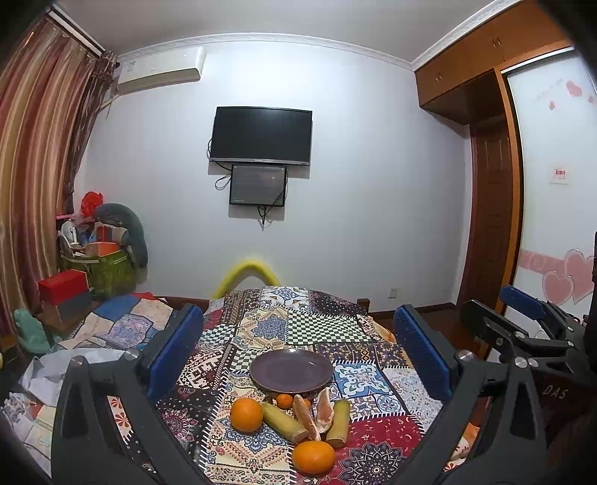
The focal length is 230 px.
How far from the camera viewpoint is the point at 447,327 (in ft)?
5.778

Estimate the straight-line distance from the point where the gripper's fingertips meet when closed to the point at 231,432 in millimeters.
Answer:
340

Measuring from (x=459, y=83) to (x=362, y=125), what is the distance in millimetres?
938

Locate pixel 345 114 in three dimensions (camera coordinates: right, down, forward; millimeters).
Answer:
(375, -1031, 1648)

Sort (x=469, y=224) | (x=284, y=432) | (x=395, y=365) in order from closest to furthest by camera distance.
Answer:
1. (x=284, y=432)
2. (x=395, y=365)
3. (x=469, y=224)

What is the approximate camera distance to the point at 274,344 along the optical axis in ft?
1.988

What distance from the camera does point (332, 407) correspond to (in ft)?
1.031

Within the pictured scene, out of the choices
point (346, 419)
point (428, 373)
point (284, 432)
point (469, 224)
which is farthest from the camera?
point (469, 224)

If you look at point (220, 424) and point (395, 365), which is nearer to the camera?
point (220, 424)

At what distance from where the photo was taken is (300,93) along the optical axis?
157.4 centimetres

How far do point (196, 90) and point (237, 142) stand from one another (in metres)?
0.660

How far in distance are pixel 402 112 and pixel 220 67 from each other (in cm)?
164.3

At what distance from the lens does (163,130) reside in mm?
1460

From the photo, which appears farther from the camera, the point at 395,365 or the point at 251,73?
the point at 251,73

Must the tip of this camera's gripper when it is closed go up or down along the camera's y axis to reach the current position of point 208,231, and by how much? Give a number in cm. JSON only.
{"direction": "up", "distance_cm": 10.7}

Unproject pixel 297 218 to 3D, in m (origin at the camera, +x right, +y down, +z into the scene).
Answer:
(-0.010, -0.170, 1.719)

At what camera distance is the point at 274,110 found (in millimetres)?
1508

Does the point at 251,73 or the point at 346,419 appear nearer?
the point at 346,419

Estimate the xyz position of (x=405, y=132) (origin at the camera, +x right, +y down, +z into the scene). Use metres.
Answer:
(0.946, -0.971, 1.737)

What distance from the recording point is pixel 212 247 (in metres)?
1.657

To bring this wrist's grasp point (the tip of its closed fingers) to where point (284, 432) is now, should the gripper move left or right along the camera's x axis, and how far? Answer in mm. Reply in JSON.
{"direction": "left", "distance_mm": 23}

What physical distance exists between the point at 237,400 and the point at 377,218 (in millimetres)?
1734

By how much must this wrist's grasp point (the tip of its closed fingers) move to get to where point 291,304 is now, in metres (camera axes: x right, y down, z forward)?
(-0.031, 0.209, 0.723)

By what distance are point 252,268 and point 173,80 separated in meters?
1.760

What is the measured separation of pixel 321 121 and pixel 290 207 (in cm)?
73.4

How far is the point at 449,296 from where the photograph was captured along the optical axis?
2097 millimetres

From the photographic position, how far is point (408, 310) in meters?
0.102
